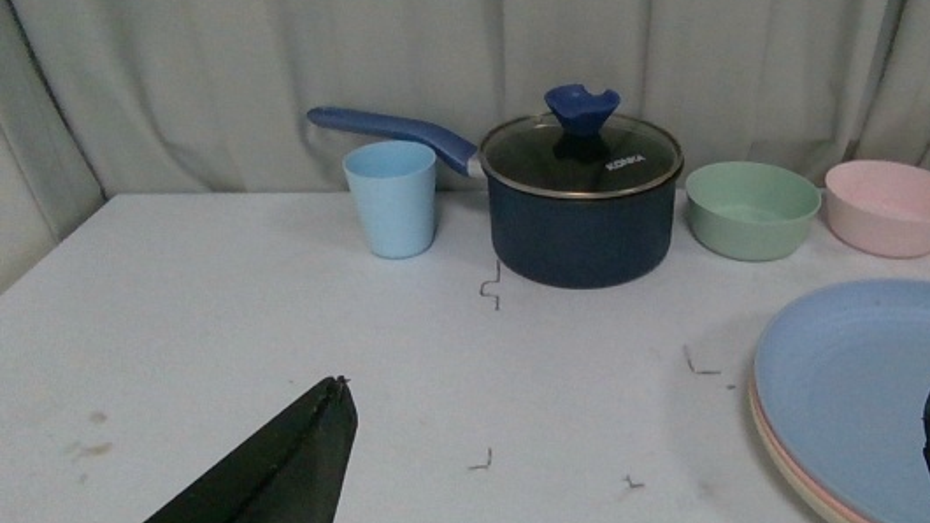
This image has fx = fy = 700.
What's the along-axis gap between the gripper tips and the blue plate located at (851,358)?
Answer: roughly 299 millimeters
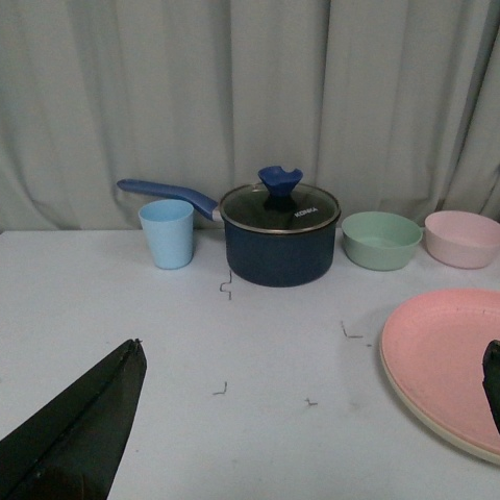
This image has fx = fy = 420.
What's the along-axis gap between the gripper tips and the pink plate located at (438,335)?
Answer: roughly 290 millimeters
